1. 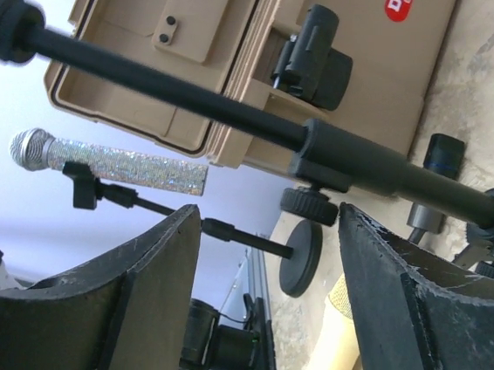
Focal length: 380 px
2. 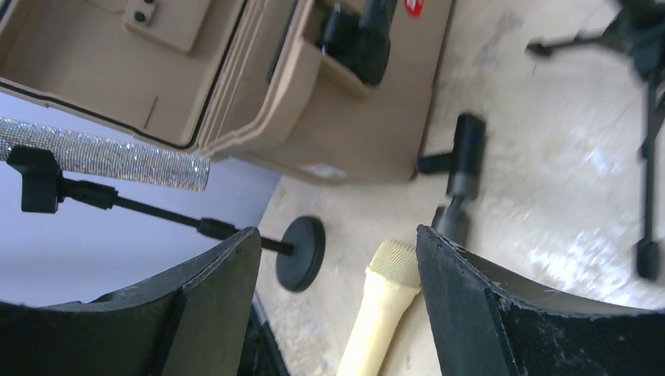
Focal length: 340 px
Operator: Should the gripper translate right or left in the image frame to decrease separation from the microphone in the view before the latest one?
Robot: left
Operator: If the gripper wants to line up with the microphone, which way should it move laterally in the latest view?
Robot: left
